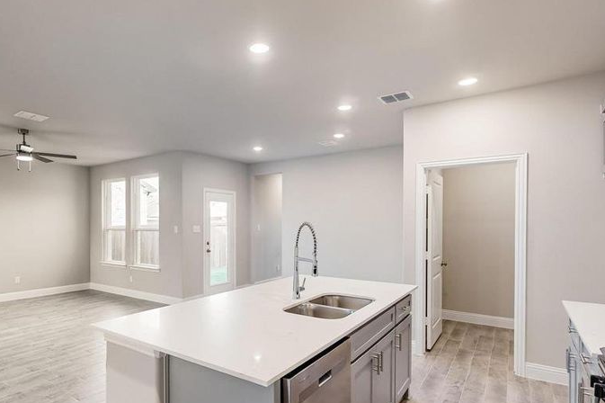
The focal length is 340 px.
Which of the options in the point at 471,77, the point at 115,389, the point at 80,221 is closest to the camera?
the point at 115,389

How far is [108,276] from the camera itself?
23.5 ft

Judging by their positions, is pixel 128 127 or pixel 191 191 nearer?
pixel 128 127

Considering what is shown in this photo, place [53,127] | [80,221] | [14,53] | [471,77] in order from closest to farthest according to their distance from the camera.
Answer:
[14,53] → [471,77] → [53,127] → [80,221]

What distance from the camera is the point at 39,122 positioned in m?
4.30

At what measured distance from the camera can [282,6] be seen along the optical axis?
2.09 metres

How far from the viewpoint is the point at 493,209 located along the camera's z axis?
486 cm

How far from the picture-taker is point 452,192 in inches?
203

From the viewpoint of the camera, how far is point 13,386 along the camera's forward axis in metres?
2.88

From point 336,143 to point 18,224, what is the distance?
248 inches

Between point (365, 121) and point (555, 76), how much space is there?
1.98 meters

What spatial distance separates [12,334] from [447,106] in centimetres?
608

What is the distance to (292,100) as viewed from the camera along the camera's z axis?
3640 mm

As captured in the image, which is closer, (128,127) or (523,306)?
(523,306)

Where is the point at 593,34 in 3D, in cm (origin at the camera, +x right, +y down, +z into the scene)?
(198, -113, 240)

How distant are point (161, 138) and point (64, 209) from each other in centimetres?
375

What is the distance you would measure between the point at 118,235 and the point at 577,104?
784cm

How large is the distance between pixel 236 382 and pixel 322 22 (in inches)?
84.1

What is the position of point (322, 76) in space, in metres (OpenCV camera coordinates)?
(0.17, -1.09, 3.05)

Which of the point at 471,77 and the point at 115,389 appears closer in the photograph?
the point at 115,389

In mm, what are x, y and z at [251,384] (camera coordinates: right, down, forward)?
(-203, 726, 1279)

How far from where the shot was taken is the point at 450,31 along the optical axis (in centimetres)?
236

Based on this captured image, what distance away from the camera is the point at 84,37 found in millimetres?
2403
